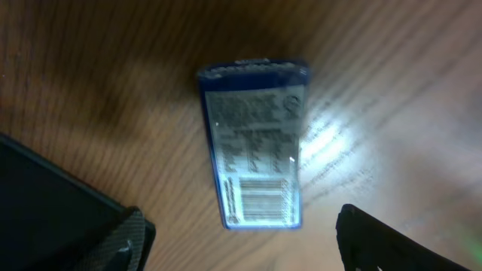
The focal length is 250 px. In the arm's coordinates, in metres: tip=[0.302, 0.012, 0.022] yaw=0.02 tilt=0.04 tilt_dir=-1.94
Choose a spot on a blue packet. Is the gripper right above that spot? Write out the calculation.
Blue packet: at (253, 89)
Where the gripper would land: (239, 201)
Gap right in the image ≈ 0.005 m
Gap up in the image ≈ 0.051 m
Image right, in the arm's axes = (cos(yaw), sin(yaw)) = (cos(0.02), sin(0.02)) = (1.000, 0.020)
Image up, in the arm's axes = (-sin(yaw), cos(yaw)) = (-0.020, 1.000)
Move = gap right × image right + gap up × image up = 0.005 × (1.000, 0.020) + 0.051 × (-0.020, 1.000) = (0.004, 0.051) m
Target = tip + move = (0.302, 0.012) + (0.004, 0.051) = (0.306, 0.063) m
Distance to move = √(0.004² + 0.051²) = 0.051 m
Lined up (within 0.02 m)? 0.051 ≥ 0.02, so no
